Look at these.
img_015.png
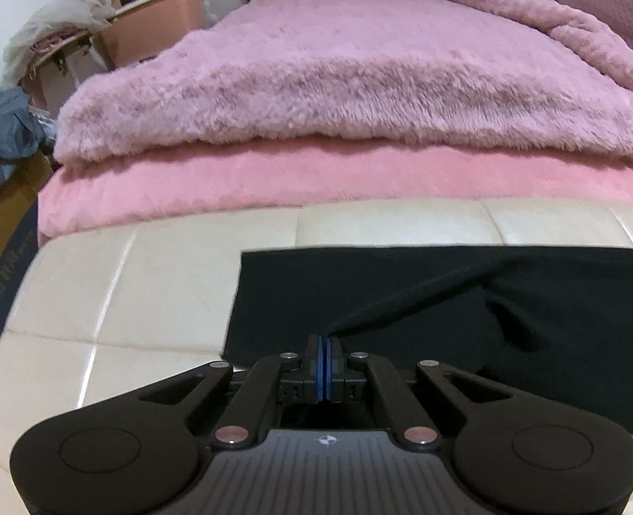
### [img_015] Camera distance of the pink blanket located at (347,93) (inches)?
around 12.1 inches

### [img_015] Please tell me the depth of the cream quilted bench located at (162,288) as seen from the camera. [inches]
around 11.8 inches

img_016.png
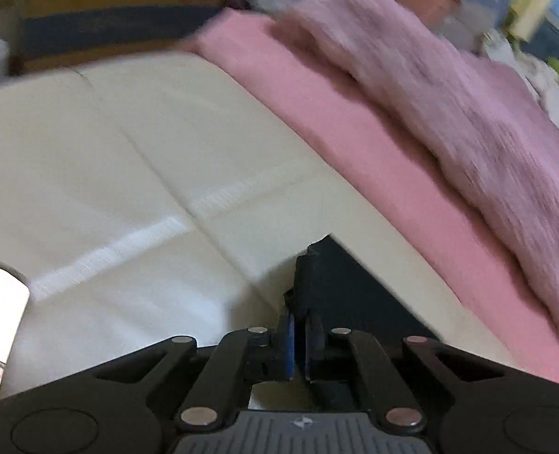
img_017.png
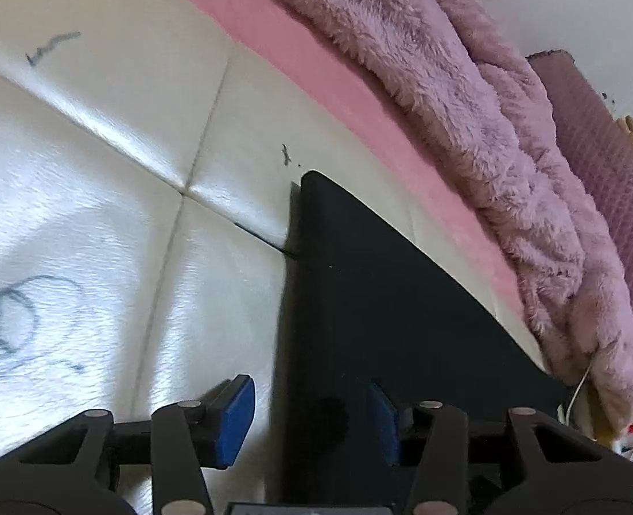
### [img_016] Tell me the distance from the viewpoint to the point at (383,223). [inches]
around 13.4 inches

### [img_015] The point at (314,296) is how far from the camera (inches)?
around 9.8 inches

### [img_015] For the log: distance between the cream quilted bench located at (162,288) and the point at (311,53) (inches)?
around 12.0 inches

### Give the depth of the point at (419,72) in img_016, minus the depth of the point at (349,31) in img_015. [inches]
-8.4 inches

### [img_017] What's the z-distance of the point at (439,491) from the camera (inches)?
around 2.4 inches

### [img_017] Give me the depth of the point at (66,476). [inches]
around 2.3 inches

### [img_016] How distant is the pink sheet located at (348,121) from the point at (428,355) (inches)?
around 13.9 inches

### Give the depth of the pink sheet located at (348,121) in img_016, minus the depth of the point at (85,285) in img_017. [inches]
10.3 inches

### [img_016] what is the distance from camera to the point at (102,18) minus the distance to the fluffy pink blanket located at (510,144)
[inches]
around 17.2 inches

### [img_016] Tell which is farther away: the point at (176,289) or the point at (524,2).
the point at (524,2)

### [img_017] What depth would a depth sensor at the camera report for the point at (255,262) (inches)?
around 7.9 inches

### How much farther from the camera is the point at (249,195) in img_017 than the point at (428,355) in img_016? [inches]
5.3 inches

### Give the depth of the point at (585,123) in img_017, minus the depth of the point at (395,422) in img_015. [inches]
64.7 inches

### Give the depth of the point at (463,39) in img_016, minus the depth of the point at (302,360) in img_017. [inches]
57.9 inches

